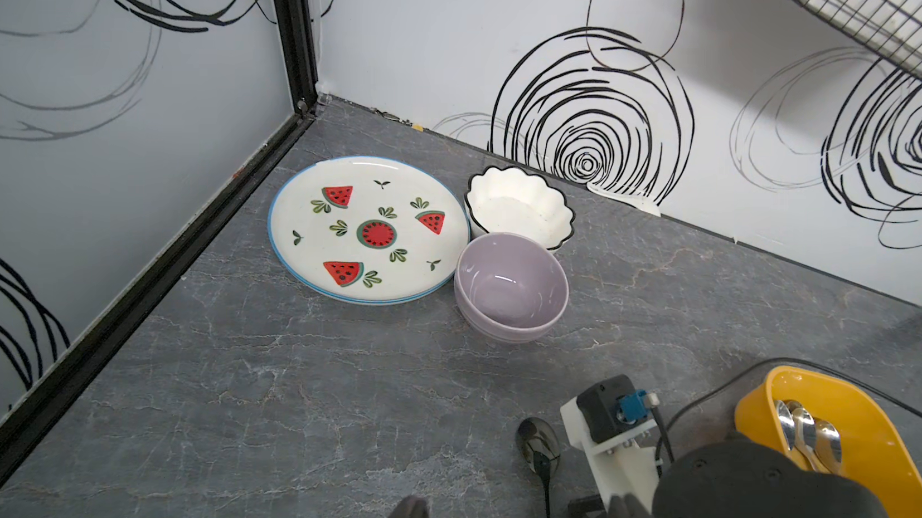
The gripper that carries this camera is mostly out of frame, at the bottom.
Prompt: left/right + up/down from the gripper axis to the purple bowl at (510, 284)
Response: left by 0.006 m and down by 0.084 m

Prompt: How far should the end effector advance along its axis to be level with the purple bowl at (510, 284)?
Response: approx. 0.311 m

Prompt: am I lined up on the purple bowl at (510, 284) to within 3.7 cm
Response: no

